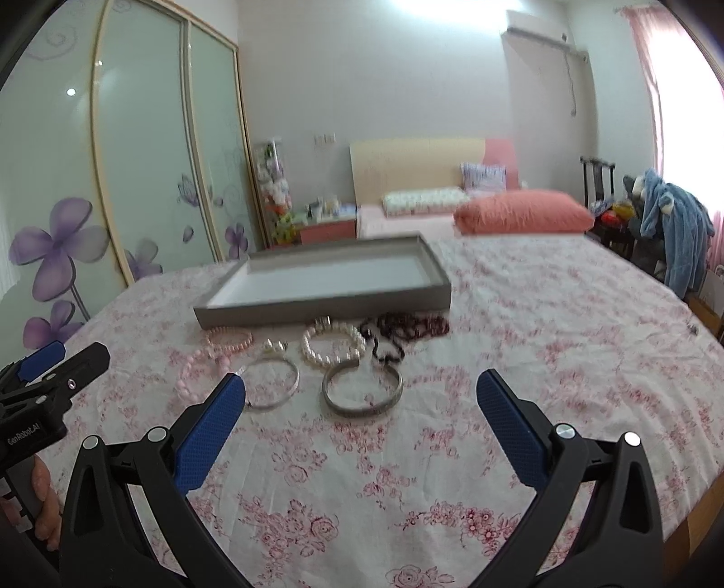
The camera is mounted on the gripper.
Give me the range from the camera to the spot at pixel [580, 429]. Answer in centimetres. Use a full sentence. Relative to the camera, the spot at pixel [580, 429] sits at a depth of 14.1 centimetres.
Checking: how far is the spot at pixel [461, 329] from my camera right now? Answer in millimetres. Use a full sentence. From the lens, the spot at pixel [461, 329] is about 278 millimetres away.
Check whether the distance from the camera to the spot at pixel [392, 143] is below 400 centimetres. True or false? True.
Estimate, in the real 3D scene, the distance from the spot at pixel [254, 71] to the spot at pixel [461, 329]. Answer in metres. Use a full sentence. The distance separating the spot at pixel [254, 71] and the spot at pixel [461, 329] is roughly 2.683 metres.
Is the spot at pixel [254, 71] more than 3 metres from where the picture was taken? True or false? False.
